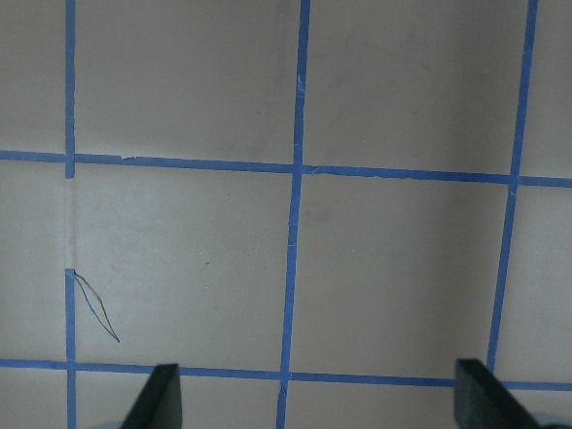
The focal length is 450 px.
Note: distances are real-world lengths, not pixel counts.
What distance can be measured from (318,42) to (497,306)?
35.6 cm

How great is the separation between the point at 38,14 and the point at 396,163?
0.408 metres

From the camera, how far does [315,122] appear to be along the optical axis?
19.08 inches

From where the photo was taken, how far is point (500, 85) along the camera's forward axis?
483 millimetres

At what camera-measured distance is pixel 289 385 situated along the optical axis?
52.9cm

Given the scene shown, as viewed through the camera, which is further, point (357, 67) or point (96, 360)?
point (96, 360)

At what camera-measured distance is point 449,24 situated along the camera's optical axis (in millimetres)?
472

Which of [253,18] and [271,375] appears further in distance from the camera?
[271,375]

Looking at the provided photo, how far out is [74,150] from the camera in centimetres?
48.4

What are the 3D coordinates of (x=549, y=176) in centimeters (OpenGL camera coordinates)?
(28.9, 4.2, -49.9)

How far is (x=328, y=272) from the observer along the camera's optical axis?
51.0cm

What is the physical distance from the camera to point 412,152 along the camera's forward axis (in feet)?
1.613

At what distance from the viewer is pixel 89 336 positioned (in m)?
0.515

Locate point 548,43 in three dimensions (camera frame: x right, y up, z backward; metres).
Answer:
(0.277, 0.181, -0.477)

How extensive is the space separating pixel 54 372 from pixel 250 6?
0.463 meters

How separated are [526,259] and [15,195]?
0.572 metres

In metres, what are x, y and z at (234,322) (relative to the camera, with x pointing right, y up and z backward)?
(-0.058, -0.123, -0.517)

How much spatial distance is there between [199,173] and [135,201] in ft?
0.253

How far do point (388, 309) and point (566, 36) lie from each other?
13.77 inches

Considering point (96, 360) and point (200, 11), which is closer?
point (200, 11)

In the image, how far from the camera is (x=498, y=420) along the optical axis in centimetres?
11.6
